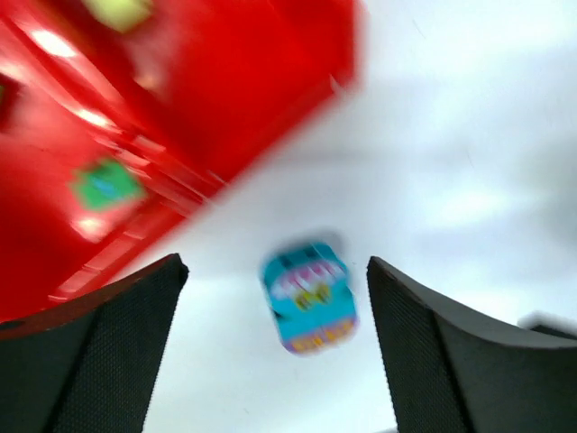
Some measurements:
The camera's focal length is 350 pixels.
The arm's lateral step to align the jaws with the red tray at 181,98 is 61 millimeters left.
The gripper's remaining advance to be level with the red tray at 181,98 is 113 millimeters.
